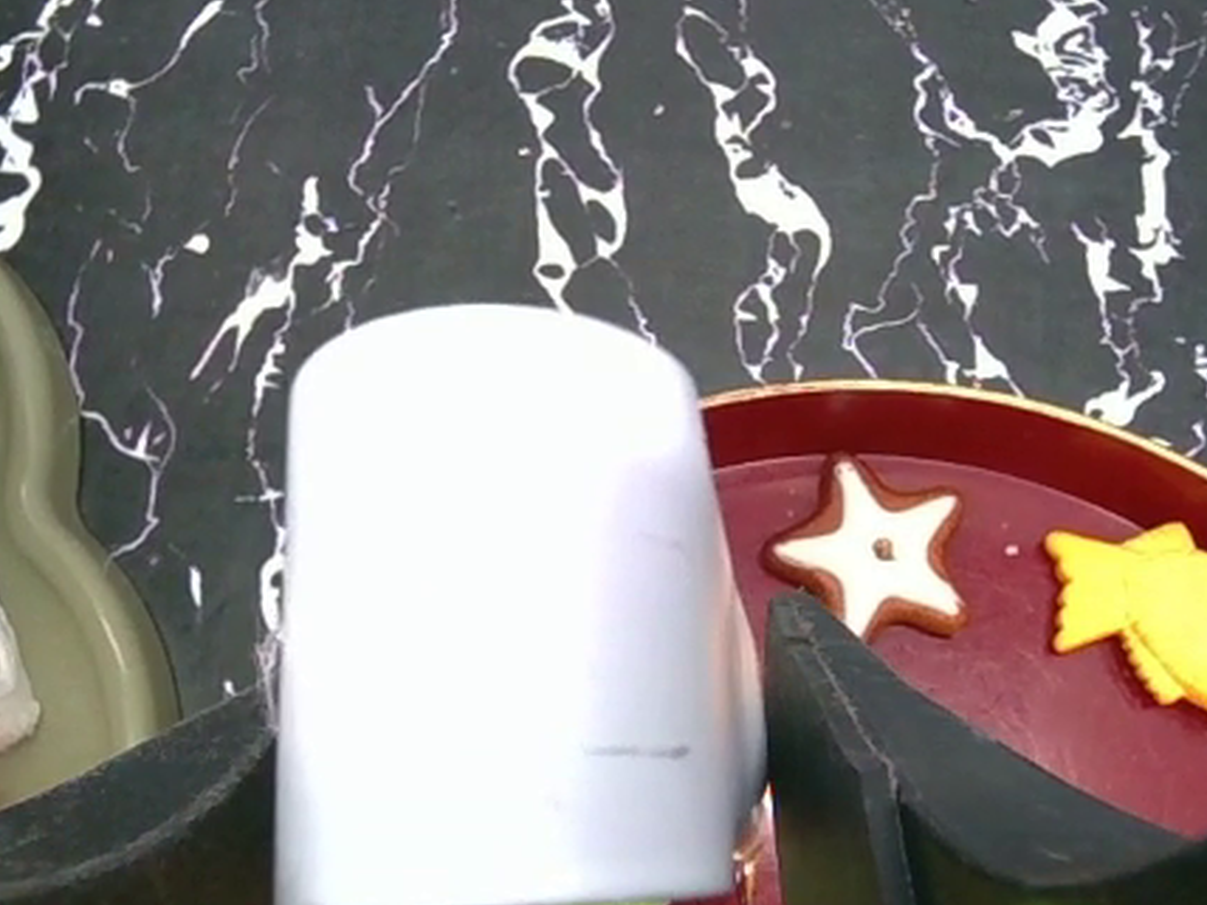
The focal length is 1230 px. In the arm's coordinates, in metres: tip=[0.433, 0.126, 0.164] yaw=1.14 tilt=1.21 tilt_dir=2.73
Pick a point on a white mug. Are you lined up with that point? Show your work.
White mug: at (523, 731)
Spot straight below the gripper: (589, 619)
Gap right in the picture: about -0.001 m
Gap up in the picture: about -0.020 m
Picture right, in the arm's axes = (cos(yaw), sin(yaw)) = (cos(1.14), sin(1.14)) = (0.418, 0.909)
Picture up, in the arm's axes = (-sin(yaw), cos(yaw)) = (-0.909, 0.418)
Move = gap right * picture right + gap up * picture up = -0.001 * (0.418, 0.909) + (-0.020) * (-0.909, 0.418) = (0.018, -0.009) m
New position = tip + move = (0.433, 0.126) + (0.018, -0.009) = (0.451, 0.117) m
Distance to move = sqrt(0.018^2 + (-0.009)^2) = 0.02012 m
Lined up (within 0.02 m)? 0.02012 >= 0.02, so no
